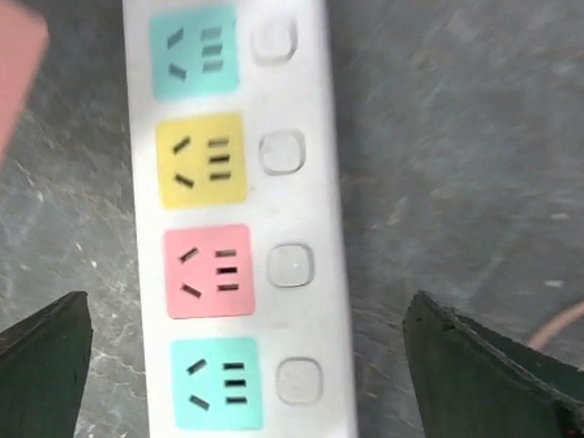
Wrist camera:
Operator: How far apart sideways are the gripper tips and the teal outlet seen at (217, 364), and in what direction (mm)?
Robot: 12 millimetres left
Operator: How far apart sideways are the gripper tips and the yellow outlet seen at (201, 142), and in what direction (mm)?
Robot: 18 millimetres left
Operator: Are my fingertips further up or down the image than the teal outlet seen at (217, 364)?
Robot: up
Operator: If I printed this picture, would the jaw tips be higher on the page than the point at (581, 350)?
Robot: yes
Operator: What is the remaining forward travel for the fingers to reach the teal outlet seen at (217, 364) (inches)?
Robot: 0.6 inches
